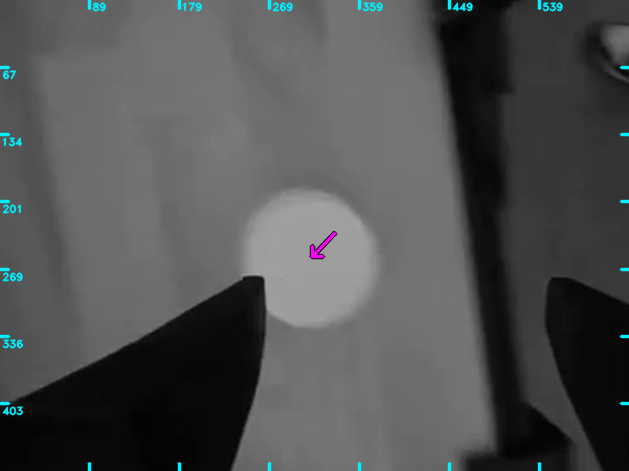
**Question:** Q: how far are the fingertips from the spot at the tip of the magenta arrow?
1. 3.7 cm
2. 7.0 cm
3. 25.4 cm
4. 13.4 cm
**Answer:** 2

